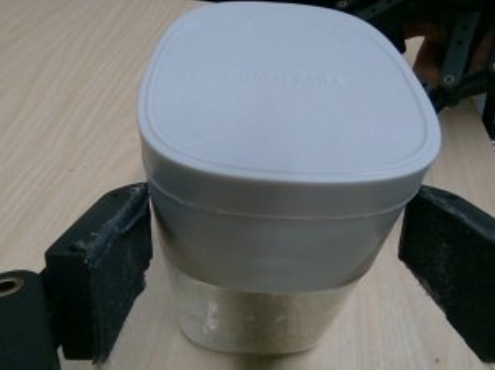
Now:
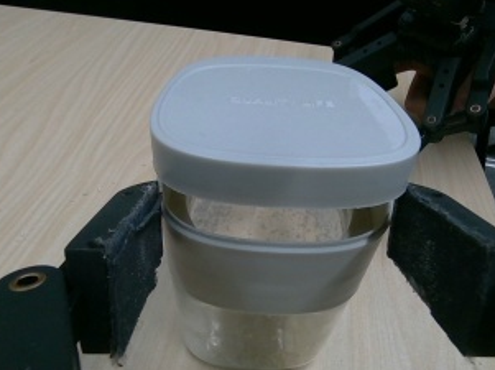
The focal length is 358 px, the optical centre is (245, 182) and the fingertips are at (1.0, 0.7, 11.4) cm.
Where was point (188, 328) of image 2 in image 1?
[183, 310]
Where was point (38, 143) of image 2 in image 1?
[19, 117]
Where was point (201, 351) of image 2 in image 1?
[197, 334]
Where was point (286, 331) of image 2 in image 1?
[292, 312]
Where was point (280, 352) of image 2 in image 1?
[283, 335]
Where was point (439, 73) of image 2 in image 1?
[457, 29]
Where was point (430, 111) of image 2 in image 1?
[446, 71]
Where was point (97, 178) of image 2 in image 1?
[83, 153]
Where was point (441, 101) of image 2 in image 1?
[460, 59]
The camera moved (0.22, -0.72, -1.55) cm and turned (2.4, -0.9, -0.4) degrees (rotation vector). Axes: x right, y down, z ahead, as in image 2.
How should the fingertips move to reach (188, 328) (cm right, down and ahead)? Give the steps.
Match in image 1: (183, 310)
Lens distortion: small
Without the rotation = (183, 310) rotated by (-2.4, 0.9, 0.4) degrees = (187, 326)
Parallax in y = 326 - 328 = -2 px, too small to triangulate
Depth ≈ 15.2 cm
Right of the camera = (x - centre x) × depth / focal length = (188 - 245) × 15.2 / 358 = -2.4 cm
Down from the camera = (y - centre y) × depth / focal length = (328 - 182) × 15.2 / 358 = 6.2 cm
From the fingertips = (right, down, depth) - fingertips = (-2.4, 6.2, 15.2) - (1.0, 0.7, 11.4) = (-3.4, 5.5, 3.8) cm
If I closed now, would that point be between the fingertips? no
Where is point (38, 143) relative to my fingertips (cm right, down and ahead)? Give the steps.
Match in image 1: (19, 117)
Lens distortion: small
Without the rotation = (19, 117) rotated by (-2.4, 0.9, 0.4) degrees = (29, 131)
Parallax in y = 131 - 143 = -12 px
Pixels from centre = 131 - 182 = -51 px
Depth = (focal length × move down - pixels from centre × move ahead) / parallax = (358 × (-0.72) - (-51) × (-1.55)) / (-12) = (-257.76 - 79.05) / (-12) = -336.81 / (-12) = 28.1 cm
Right of the camera ≈ -16.4 cm
Down from the camera ≈ -3.1 cm
From the fingertips = (right, down, depth) - fingertips = (-16.4, -3.1, 28.1) - (1.0, 0.7, 11.4) = (-17.4, -3.8, 16.7) cm
If I closed now, would that point be between the fingertips? no
